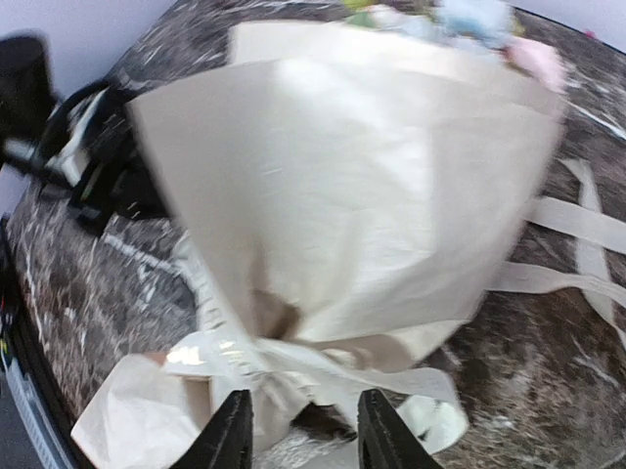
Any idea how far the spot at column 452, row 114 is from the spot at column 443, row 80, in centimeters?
Roughly 1.4 cm in a straight line.
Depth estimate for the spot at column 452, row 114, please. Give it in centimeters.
It's about 11.4 cm away.
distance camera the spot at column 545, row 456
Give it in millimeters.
The depth is 154 mm.
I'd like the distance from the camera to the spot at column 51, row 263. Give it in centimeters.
39.6 cm from the camera.
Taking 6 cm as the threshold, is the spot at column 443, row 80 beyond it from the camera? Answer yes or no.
yes
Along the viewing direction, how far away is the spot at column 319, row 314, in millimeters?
Looks like 166 mm.
